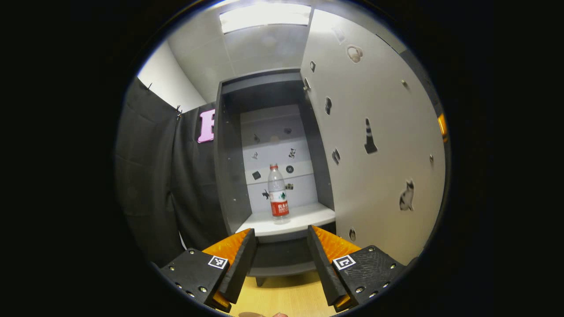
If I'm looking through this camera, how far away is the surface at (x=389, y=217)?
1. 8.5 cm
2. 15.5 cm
2

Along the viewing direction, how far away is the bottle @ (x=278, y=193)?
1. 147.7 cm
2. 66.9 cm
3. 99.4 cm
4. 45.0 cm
4

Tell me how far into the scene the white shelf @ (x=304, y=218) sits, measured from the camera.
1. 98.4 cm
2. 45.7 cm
2

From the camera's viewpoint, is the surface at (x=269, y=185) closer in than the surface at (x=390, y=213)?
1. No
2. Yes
1

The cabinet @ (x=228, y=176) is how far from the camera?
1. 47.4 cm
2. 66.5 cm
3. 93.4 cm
1

